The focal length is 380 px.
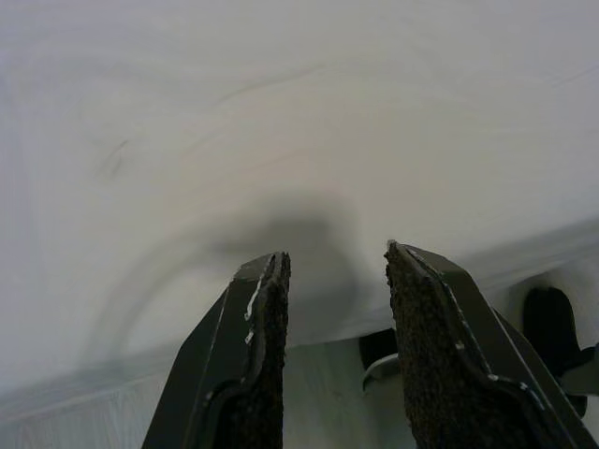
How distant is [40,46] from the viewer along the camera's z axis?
0.219 metres

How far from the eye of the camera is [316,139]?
0.648 feet

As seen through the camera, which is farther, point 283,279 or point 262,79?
point 262,79

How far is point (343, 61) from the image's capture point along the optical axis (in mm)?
200

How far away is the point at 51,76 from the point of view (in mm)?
216

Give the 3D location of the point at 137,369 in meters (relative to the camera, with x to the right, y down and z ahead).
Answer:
(-0.083, 0.072, 0.196)

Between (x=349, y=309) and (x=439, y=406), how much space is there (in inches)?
4.89

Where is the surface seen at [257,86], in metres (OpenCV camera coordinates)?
(-0.022, -0.078, 0.204)

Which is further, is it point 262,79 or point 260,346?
point 262,79

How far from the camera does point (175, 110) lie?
0.206m

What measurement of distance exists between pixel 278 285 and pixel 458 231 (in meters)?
0.133

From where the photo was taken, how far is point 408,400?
0.290ft

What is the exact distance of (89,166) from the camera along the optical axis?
20.7 cm

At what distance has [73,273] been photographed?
0.200 meters

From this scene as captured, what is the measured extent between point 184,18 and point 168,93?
0.046 meters

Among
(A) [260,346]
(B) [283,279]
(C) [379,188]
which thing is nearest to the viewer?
(A) [260,346]

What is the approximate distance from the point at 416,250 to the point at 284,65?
0.489ft

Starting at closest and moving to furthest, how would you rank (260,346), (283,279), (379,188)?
(260,346)
(283,279)
(379,188)

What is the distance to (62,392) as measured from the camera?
0.198m

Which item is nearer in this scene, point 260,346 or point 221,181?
point 260,346

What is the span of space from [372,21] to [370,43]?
1.3cm

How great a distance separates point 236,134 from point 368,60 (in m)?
0.081

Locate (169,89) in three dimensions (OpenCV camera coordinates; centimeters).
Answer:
(-7.1, -7.8, 20.8)
